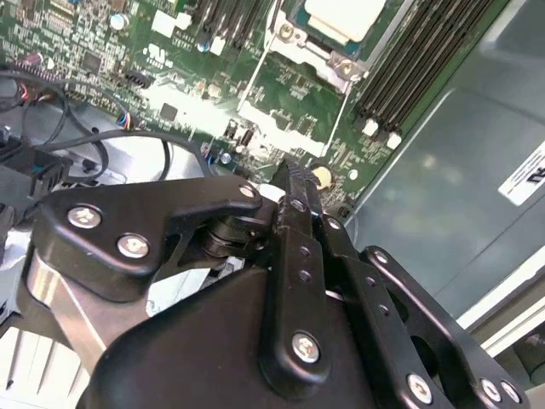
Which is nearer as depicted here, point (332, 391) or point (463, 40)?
point (332, 391)

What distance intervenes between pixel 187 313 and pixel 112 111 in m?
0.22

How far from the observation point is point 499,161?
0.548ft

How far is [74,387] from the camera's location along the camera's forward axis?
0.43m

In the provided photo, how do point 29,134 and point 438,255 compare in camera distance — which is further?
point 29,134

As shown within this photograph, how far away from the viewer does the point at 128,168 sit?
0.28 m

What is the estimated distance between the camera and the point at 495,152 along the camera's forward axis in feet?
0.56

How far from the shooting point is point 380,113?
242 mm

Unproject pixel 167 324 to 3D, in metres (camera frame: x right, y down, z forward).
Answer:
(-0.019, 0.022, 0.061)

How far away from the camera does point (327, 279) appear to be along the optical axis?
0.11 meters

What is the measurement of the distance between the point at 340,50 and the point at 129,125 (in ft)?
0.49

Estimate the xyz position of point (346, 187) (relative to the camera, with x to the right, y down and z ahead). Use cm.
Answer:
(6.1, -1.2, 27.5)

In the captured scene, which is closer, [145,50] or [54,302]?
[54,302]

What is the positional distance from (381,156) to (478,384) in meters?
0.20

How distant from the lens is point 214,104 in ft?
0.79

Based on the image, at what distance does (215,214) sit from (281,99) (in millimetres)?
160

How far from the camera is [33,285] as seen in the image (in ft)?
0.24
